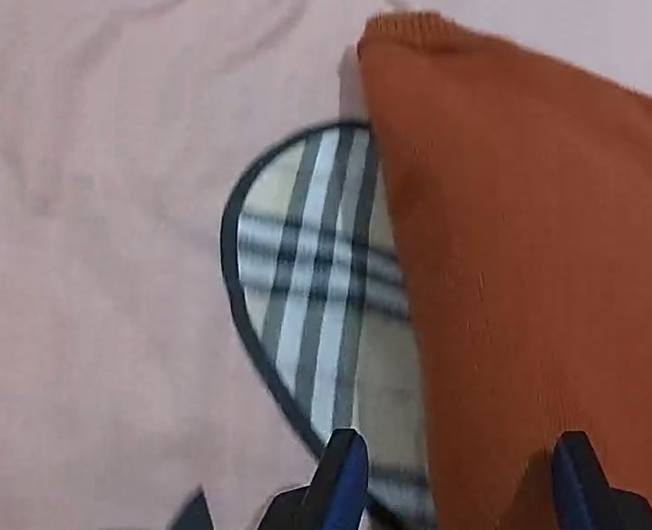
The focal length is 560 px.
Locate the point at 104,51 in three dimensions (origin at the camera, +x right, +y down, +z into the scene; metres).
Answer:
(-0.118, -0.107, 0.256)

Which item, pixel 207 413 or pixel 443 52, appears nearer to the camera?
pixel 207 413

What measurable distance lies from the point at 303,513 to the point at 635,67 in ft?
1.393

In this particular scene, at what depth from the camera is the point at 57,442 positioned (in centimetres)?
15.6

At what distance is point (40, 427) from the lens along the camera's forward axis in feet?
0.515

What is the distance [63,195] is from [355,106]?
0.480 feet

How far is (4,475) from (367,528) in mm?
118

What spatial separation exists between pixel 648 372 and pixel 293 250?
141 millimetres

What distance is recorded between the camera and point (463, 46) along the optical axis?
26.1 centimetres

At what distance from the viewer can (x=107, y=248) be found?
20.0cm

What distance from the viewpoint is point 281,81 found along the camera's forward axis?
271 mm

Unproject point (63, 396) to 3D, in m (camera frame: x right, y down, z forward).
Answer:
(-0.088, 0.040, 0.165)

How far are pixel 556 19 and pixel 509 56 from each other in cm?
16.7

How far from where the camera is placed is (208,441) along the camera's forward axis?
0.554 feet

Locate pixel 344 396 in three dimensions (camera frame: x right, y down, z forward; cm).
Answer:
(0.5, 4.5, 18.9)

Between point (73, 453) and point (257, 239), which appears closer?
point (73, 453)

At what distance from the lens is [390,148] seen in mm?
223

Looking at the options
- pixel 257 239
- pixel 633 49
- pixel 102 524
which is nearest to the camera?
pixel 102 524

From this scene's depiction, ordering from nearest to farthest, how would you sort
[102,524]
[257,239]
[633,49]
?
[102,524] < [257,239] < [633,49]

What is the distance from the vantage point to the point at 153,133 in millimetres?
235

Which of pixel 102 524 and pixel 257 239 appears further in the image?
pixel 257 239

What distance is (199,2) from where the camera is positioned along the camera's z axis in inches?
11.39

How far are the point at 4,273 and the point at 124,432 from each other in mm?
77
